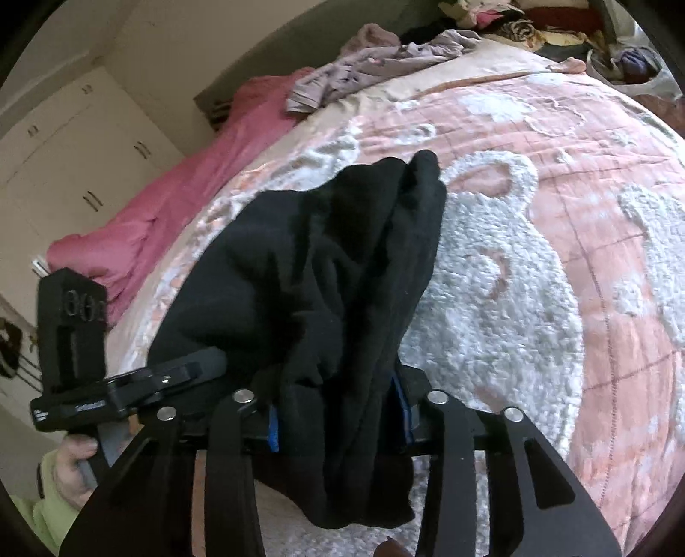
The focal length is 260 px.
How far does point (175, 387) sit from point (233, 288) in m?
0.073

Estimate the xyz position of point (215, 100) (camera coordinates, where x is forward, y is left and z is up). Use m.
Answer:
(1.610, 1.029, 1.500)

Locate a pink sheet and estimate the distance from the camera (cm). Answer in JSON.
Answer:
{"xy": [180, 206], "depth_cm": 80.4}

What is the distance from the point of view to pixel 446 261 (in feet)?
0.517

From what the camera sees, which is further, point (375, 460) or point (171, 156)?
point (171, 156)

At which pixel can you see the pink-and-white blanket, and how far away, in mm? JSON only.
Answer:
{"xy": [557, 240], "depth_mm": 117}

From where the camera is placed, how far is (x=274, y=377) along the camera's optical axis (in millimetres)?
85

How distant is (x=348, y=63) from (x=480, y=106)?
0.740 m

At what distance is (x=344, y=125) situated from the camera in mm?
462

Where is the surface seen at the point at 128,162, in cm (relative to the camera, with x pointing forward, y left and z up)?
(173.7, 206.9, 116.5)

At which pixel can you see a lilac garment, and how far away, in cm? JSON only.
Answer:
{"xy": [364, 73], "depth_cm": 64.8}

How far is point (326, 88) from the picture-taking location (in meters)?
0.745

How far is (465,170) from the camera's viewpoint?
19.8 centimetres

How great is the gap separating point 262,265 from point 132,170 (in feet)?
9.112

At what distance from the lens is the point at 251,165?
0.751 metres

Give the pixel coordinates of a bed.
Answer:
(557,180)

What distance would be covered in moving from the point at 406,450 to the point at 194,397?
0.414 ft

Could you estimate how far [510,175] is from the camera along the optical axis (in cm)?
16.5

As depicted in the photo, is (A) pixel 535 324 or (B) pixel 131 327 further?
(B) pixel 131 327

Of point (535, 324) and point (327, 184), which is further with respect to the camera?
point (327, 184)

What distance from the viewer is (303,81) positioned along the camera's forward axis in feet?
2.424
